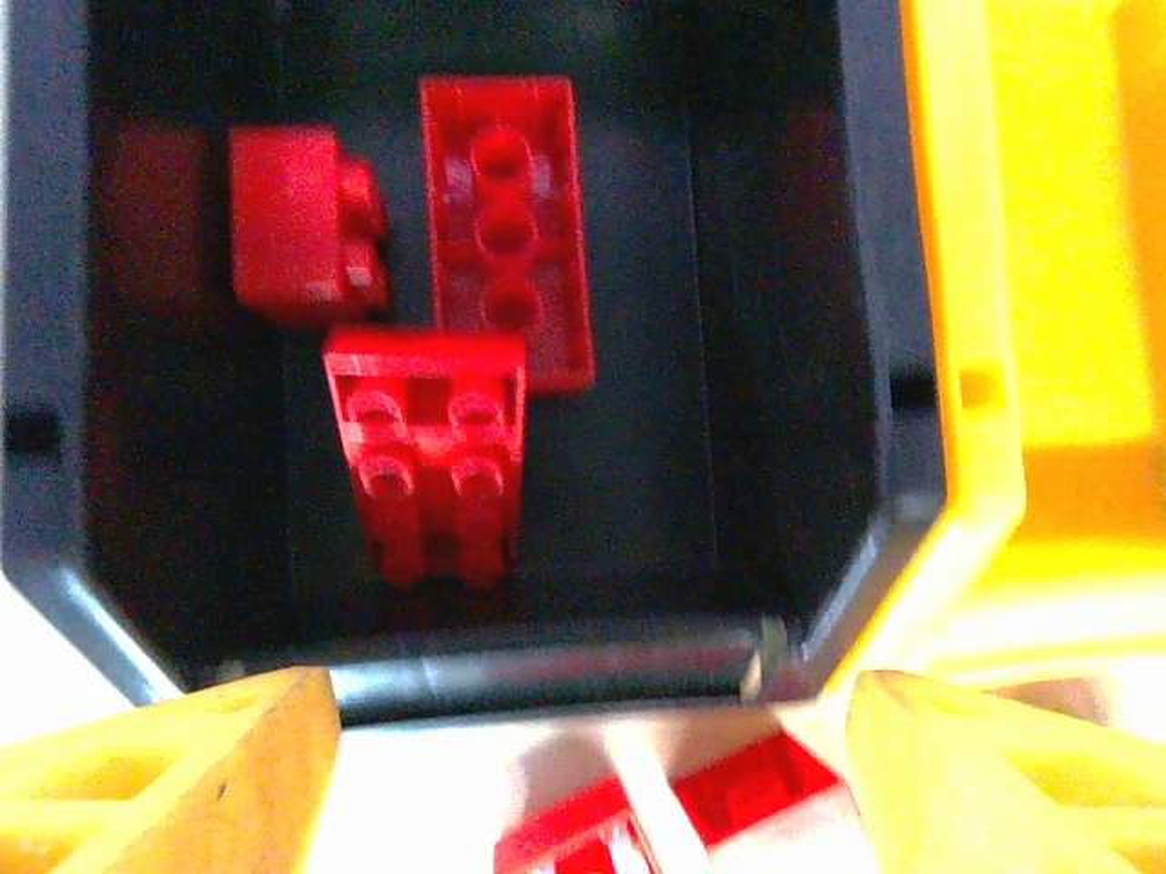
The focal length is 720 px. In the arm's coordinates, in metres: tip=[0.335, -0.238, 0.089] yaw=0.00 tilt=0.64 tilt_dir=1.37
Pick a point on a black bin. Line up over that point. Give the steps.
Black bin: at (767, 363)
Where the gripper would land: (567, 625)
Error right in the picture: about 0.037 m
Error up in the picture: about 0.048 m
Picture right, in the arm's axes = (cos(yaw), sin(yaw)) = (cos(0.00), sin(0.00)) = (1.000, 0.000)
Picture up, in the arm's axes = (-sin(yaw), cos(yaw)) = (0.000, 1.000)
Move = error right * picture right + error up * picture up = 0.037 * (1.000, 0.000) + 0.048 * (0.000, 1.000) = (0.037, 0.048) m
Goal = tip + move = (0.335, -0.238) + (0.037, 0.048) = (0.372, -0.190) m
Distance to move = sqrt(0.037^2 + 0.048^2) = 0.061 m
Lined up already (within 0.02 m)? 0.061 >= 0.02, so no
